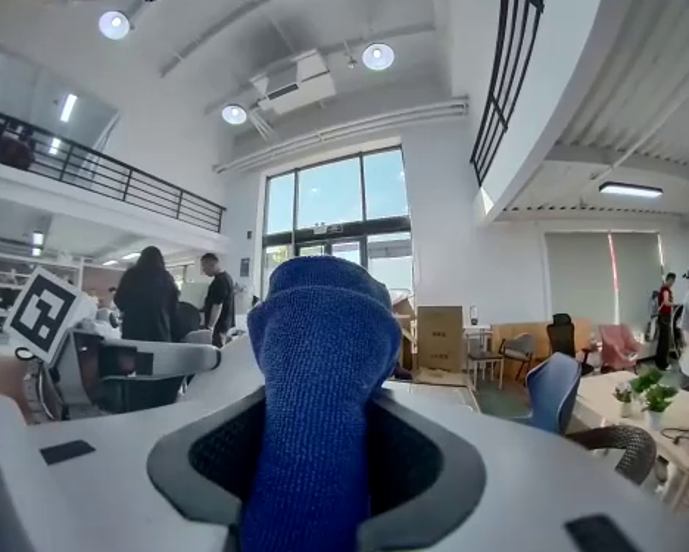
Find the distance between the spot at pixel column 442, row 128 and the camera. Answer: approx. 4043 millimeters
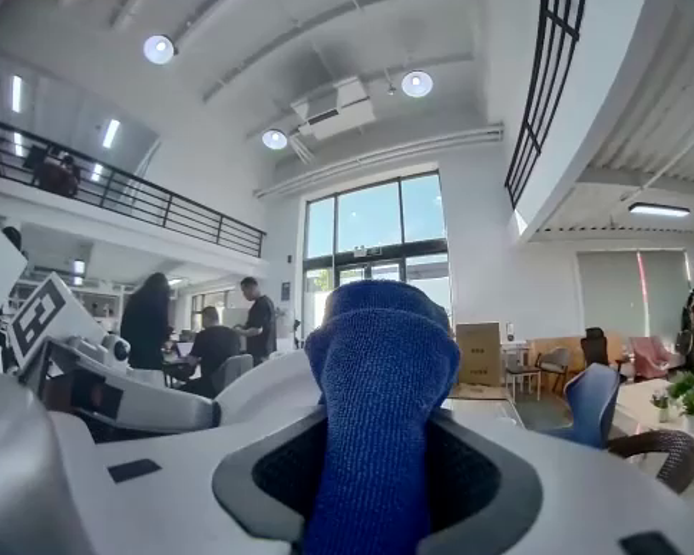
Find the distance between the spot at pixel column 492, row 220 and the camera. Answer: approx. 3547 millimeters
